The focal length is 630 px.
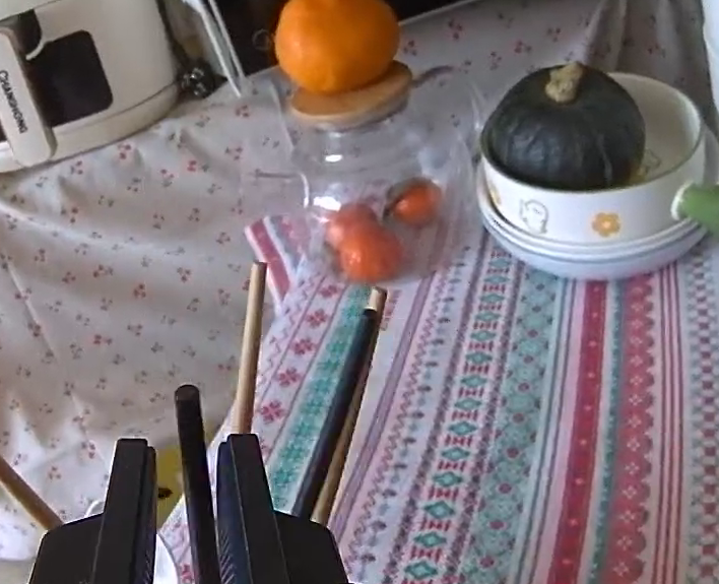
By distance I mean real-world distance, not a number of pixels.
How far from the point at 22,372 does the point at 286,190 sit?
32.3 centimetres

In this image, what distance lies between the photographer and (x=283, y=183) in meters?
0.678

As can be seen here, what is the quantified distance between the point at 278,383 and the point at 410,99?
20.7 cm

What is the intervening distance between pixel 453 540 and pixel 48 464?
46.9cm

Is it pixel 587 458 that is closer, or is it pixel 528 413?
pixel 587 458

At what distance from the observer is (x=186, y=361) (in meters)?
0.754

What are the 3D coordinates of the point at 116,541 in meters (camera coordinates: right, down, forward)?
(-0.031, 0.033, 0.091)

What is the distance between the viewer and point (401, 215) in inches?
21.92

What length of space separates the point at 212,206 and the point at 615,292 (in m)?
0.376

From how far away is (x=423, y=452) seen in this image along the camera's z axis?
40.2cm

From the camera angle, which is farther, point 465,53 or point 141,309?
point 141,309

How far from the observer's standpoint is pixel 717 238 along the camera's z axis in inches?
18.49

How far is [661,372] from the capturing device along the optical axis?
402 mm

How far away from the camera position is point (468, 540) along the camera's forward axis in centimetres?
35.3

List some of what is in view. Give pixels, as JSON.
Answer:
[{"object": "black chopstick", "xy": [198, 487]}]

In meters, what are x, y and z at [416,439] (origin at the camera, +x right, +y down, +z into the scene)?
(0.034, 0.081, 0.412)

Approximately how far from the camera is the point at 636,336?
0.427 m

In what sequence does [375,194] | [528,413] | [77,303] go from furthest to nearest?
1. [77,303]
2. [375,194]
3. [528,413]
